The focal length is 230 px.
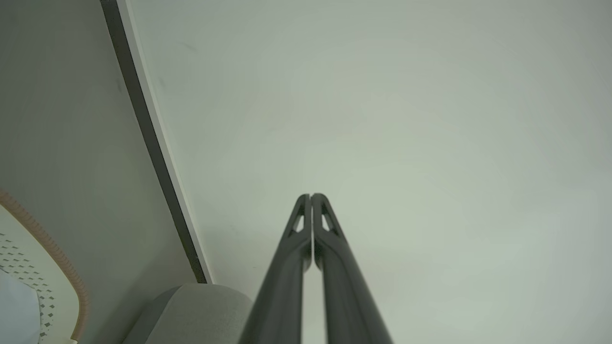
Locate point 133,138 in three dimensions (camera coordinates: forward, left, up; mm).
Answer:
(631, 480, 124)

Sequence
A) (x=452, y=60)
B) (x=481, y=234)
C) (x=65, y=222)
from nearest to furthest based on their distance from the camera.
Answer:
1. (x=65, y=222)
2. (x=452, y=60)
3. (x=481, y=234)

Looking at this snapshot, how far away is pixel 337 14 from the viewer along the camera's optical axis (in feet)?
1.687

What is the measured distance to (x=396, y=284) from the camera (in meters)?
0.933

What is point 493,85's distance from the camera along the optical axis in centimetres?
56.5

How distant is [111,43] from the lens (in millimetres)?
543

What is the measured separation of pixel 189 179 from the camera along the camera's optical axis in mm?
739

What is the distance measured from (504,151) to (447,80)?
0.913ft

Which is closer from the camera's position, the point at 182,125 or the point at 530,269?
the point at 182,125

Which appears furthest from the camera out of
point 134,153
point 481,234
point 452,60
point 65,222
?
point 481,234

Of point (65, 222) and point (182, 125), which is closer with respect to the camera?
point (65, 222)

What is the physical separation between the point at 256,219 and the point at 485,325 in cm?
116.3

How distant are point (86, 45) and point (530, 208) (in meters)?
1.293

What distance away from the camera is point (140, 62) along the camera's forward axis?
564 mm

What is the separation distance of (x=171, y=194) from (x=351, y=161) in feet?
1.935

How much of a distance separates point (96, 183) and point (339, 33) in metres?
0.665

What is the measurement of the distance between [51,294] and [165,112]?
18.83 inches

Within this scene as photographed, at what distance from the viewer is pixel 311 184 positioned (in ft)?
2.391

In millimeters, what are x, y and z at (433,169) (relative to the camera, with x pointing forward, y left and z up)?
(686, -378, 40)

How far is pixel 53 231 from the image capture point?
1.403 feet

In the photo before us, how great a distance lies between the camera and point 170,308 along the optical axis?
62.3cm

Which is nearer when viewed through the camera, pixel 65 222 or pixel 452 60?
pixel 65 222

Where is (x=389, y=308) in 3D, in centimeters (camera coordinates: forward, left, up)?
(101.0, -36.8, -55.3)
